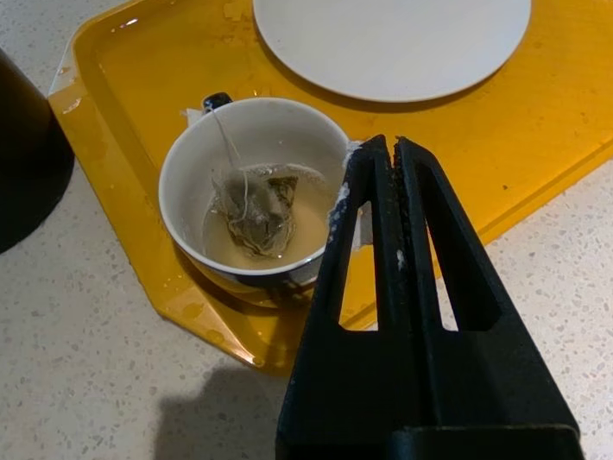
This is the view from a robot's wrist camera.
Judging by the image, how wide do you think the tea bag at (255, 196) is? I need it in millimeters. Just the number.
39

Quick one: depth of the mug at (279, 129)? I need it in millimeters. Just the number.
286

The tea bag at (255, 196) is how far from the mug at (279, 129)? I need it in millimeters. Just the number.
41

